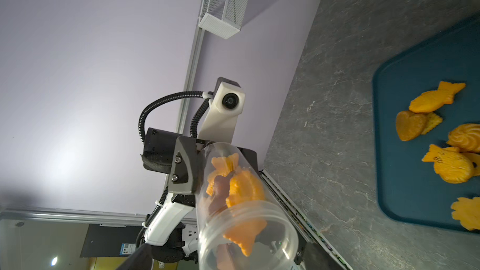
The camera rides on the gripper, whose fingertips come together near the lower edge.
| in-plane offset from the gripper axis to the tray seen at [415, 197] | 0.320 m right, 0.111 m down |
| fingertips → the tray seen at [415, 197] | 0.384 m |
